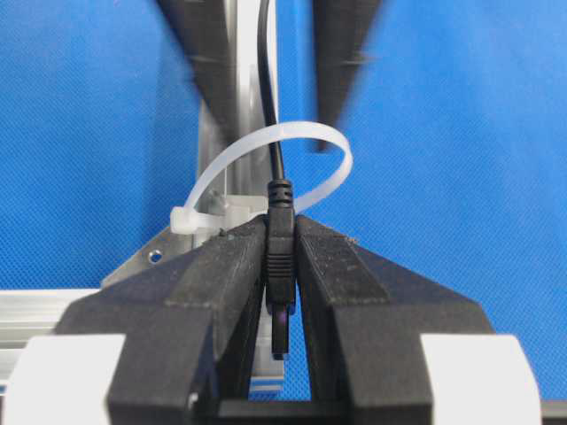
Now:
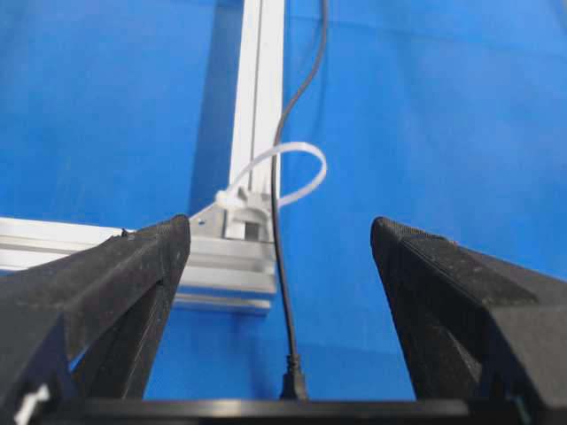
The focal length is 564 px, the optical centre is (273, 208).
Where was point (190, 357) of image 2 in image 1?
out of view
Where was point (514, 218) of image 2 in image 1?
out of view
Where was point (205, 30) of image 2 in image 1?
out of view
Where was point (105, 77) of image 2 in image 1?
[14, 22]
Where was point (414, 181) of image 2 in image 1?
[497, 132]
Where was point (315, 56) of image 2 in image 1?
out of view
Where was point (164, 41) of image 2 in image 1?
out of view
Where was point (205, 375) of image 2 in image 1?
out of view
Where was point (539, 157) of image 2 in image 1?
out of view
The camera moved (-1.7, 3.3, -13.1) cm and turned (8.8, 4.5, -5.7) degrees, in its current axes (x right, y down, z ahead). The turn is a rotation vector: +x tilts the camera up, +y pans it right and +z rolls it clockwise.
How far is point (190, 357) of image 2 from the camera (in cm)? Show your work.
In image 1: out of view, so can't triangulate
Estimated depth: about 29.2 cm
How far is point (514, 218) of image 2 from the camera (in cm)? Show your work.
In image 1: out of view, so can't triangulate
Estimated depth: about 38.5 cm
